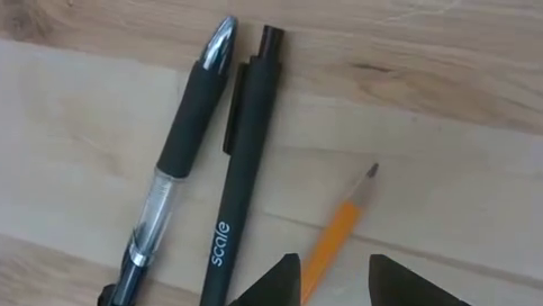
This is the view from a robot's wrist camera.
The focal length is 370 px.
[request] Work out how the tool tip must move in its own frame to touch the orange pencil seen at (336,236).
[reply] 0.2 cm to the right, 0.1 cm up and 1.7 cm forward
